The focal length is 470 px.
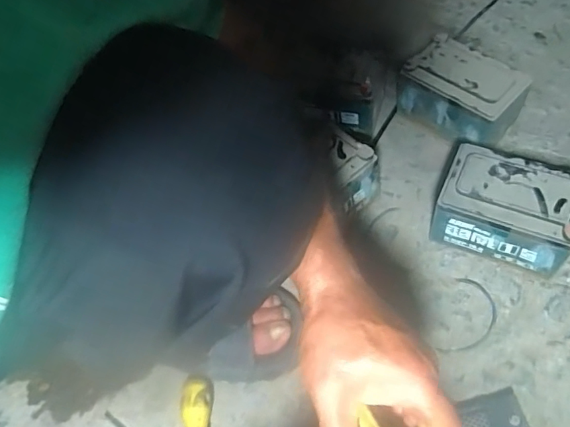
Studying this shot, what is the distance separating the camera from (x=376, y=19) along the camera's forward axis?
1.011 meters

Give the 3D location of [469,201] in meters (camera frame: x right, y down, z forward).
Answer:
(0.205, -0.014, 0.509)

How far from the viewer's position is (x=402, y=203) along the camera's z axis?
24.85 inches

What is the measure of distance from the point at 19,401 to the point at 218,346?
247 millimetres

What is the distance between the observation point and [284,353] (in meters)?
0.523

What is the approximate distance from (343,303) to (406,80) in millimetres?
445

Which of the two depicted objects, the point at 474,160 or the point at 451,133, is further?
the point at 451,133

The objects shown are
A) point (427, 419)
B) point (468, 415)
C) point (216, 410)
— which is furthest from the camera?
point (216, 410)

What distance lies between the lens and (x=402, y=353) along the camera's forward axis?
0.276 meters

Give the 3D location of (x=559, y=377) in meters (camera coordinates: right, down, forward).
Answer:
(0.295, 0.176, 0.486)

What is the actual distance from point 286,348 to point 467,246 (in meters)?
0.247

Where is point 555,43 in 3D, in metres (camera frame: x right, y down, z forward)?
(0.458, -0.289, 0.767)

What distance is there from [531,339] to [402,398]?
318 millimetres

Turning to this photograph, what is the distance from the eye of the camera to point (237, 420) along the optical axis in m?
0.511

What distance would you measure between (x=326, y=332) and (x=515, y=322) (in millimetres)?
342

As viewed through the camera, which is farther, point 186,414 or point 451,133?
point 451,133

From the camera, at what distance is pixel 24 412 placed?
55.0 cm

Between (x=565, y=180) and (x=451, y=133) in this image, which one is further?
(x=451, y=133)

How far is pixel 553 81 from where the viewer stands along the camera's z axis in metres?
0.705

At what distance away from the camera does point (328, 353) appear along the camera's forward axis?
0.912 ft

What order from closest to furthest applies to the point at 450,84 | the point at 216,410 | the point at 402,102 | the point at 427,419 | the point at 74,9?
the point at 74,9 → the point at 427,419 → the point at 216,410 → the point at 450,84 → the point at 402,102

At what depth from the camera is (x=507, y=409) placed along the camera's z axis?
1.513 feet

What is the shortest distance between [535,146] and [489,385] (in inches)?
13.88
